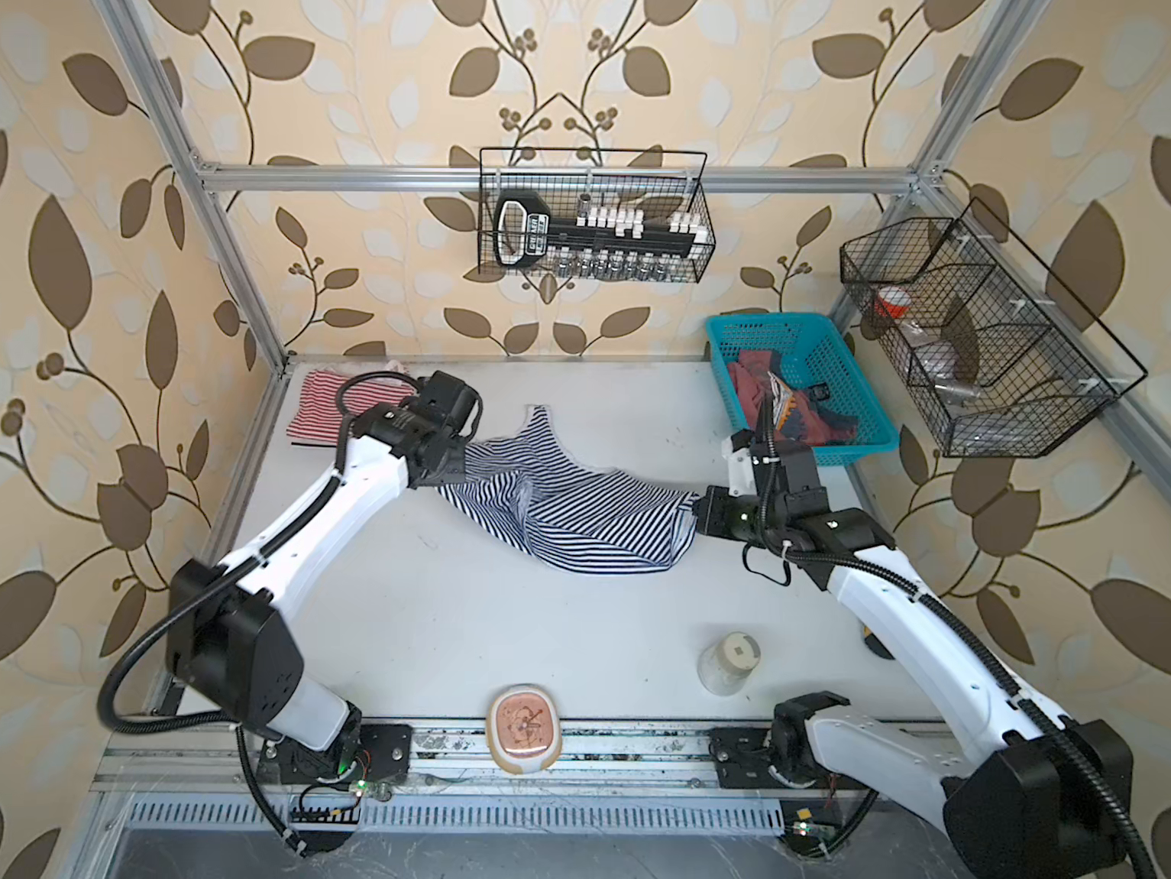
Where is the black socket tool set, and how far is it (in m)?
(600, 242), 0.848 m
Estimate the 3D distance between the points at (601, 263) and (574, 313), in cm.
28.1
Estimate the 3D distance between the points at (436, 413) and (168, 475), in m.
0.539
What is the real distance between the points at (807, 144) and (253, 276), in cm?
101.9
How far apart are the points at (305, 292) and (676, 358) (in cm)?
81.7
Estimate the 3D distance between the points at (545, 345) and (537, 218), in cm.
43.2
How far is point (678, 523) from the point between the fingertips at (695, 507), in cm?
3.5
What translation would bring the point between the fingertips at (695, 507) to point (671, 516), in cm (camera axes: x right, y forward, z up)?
-3.0, 1.8, -1.6
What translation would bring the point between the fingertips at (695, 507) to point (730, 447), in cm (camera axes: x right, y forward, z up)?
2.7, -6.5, 9.3
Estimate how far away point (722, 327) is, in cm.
117.2
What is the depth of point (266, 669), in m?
0.432
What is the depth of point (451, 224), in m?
1.020
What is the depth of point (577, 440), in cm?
109.3
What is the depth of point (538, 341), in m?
1.233
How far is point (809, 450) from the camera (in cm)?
61.7
